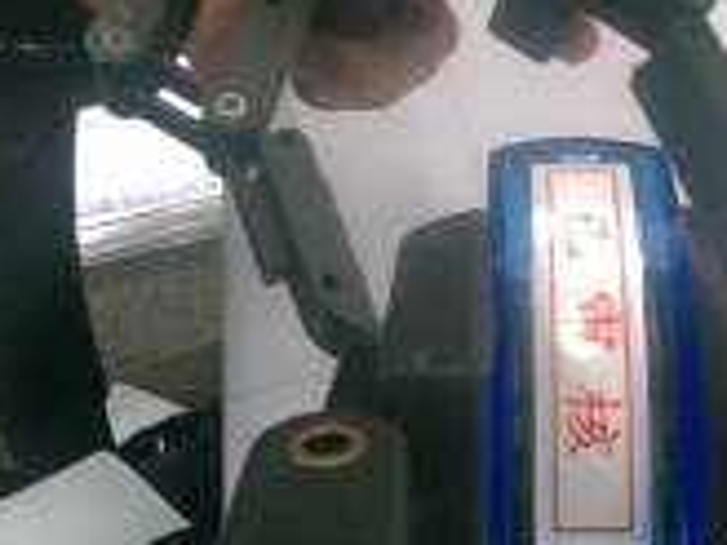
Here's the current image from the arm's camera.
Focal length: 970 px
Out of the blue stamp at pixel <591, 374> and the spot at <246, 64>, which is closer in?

The blue stamp at pixel <591, 374>

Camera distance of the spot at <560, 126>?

40.4 cm

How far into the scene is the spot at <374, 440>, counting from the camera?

7.2 cm

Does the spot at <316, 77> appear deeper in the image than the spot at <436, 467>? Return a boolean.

True

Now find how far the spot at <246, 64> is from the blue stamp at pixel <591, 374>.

11.5 cm

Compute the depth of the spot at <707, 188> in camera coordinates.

19.8 cm

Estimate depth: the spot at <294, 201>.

18.1 cm

